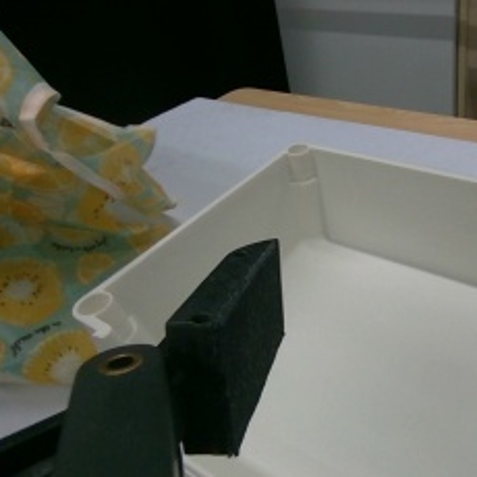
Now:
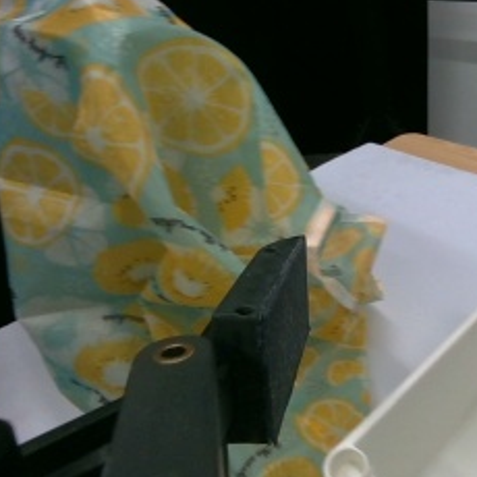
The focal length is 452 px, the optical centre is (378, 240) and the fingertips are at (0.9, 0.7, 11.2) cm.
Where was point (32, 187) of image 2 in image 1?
out of view
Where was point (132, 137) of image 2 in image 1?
out of view
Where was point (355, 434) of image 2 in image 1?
[108, 281]
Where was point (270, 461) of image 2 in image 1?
[48, 335]
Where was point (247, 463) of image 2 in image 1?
[23, 338]
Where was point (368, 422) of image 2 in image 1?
[123, 269]
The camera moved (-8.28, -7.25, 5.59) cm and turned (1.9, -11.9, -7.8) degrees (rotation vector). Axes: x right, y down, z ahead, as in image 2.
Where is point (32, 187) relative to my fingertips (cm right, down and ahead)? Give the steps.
In image 1: out of view, so can't triangulate
Estimated depth ≈ 20.8 cm
Right of the camera ≈ -16.1 cm
Down from the camera ≈ -2.5 cm
Offset = (right, down, depth) − fingertips = (-16.1, -2.5, 20.8) − (0.9, 0.7, 11.2) = (-17.0, -3.2, 9.6) cm
Would the fingertips close on that exact spot? no
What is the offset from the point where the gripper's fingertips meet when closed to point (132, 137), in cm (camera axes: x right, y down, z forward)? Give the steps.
In image 1: out of view, so can't triangulate
Estimated depth ≈ 18.4 cm
Right of the camera = (x − centre x) × depth ÷ focal length = (132 − 378) × 18.4 ÷ 452 = -10.0 cm
Down from the camera = (y − centre y) × depth ÷ focal length = (137 − 240) × 18.4 ÷ 452 = -4.2 cm
Offset = (right, down, depth) − fingertips = (-10.0, -4.2, 18.4) − (0.9, 0.7, 11.2) = (-10.9, -4.9, 7.2) cm
Would the fingertips close on that exact spot? no
